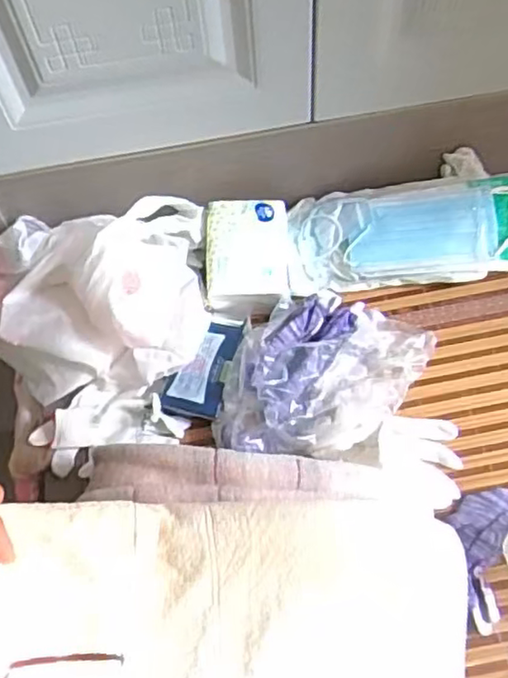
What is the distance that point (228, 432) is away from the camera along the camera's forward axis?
2.292 ft

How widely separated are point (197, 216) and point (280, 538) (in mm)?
390

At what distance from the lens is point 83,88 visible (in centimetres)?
65.3

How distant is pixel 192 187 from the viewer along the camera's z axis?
30.94 inches

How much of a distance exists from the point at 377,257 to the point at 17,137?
0.429m

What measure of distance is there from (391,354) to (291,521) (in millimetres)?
244

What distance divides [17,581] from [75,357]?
29.2cm

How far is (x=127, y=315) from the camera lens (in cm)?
69.5

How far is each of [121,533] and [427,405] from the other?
379 mm

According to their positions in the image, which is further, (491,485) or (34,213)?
(34,213)

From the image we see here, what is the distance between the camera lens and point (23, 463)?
715 millimetres

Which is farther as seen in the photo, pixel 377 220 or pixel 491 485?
pixel 377 220

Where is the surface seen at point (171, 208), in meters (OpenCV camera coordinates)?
(-0.096, -0.152, 0.758)

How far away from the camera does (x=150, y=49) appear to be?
62.5cm

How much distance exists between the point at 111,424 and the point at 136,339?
10.2cm

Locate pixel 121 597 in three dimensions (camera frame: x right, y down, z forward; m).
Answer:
(-0.106, 0.206, 0.518)

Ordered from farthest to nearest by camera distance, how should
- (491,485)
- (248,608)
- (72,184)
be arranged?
(72,184)
(491,485)
(248,608)

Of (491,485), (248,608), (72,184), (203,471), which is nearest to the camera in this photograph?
(248,608)

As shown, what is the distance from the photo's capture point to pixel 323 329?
732 millimetres

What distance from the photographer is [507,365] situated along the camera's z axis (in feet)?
2.453

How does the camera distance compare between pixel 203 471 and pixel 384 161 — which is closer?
pixel 203 471

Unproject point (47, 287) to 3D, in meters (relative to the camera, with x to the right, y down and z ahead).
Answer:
(-0.247, -0.061, 0.777)

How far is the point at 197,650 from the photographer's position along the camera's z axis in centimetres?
51.8
